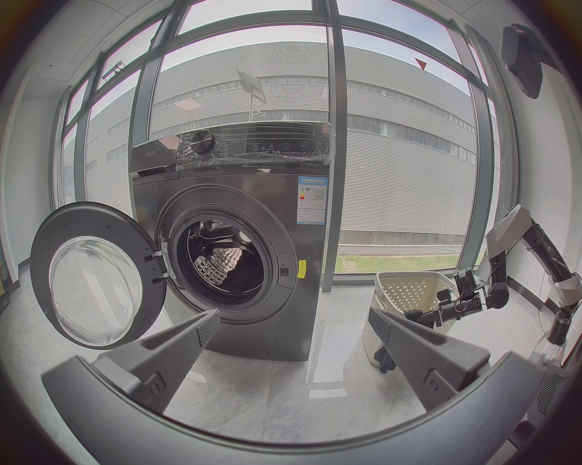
| the spot at pixel (209, 275) depth value | 21.2 inches |
| more distant of the spot at pixel (419, 146) / the spot at pixel (180, 206) | the spot at pixel (419, 146) |
| depth order the spot at pixel (206, 141) vs the spot at pixel (233, 336) - farther | the spot at pixel (233, 336) |
| depth of the spot at pixel (329, 135) | 12.1 inches |
| 3D dist the spot at pixel (267, 193) to the spot at pixel (206, 141) | 7.5 inches |
| the spot at pixel (267, 193) depth from viewpoint | 13.8 inches |
